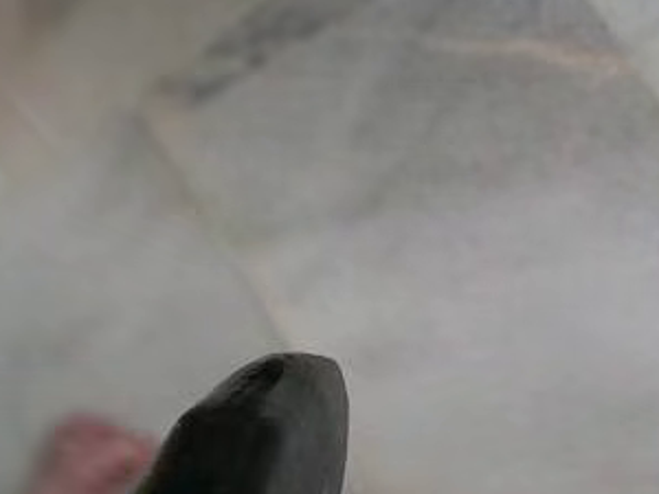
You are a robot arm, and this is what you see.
distance camera pixel (545,104)
=> About 0.643 meters.
How much distance separates the camera from pixel (649,154)?
=> About 0.617 meters.
Find the depth of pixel (387,110).
=> About 0.678 meters.
